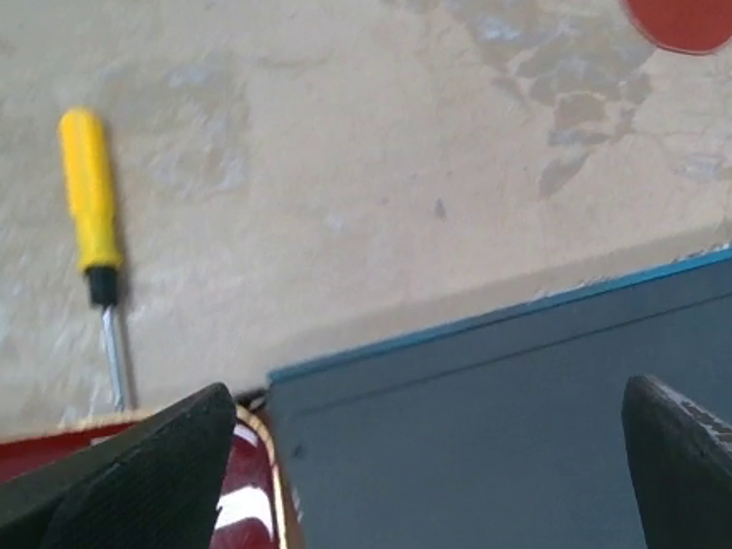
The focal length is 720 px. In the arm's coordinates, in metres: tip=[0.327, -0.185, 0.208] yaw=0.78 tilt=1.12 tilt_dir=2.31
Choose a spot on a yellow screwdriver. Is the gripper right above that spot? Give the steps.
Yellow screwdriver: at (80, 130)
Spot straight below the gripper: (418, 435)
Offset right in the image ~ -0.165 m
Offset up in the image ~ 0.142 m
Image right, in the arm's axes = (cos(yaw), sin(yaw)) = (cos(0.78), sin(0.78)) = (0.711, 0.703)
Image up, in the arm's axes = (-sin(yaw), cos(yaw)) = (-0.703, 0.711)
Move = offset right * image right + offset up * image up = -0.165 * (0.711, 0.703) + 0.142 * (-0.703, 0.711) = (-0.217, -0.015) m
Goal = tip + move = (0.327, -0.185) + (-0.217, -0.015) = (0.110, -0.200) m
Length of the move = sqrt((-0.217)**2 + (-0.015)**2) = 0.218 m
Lined up (within 0.02 m)? 0.218 >= 0.02, so no
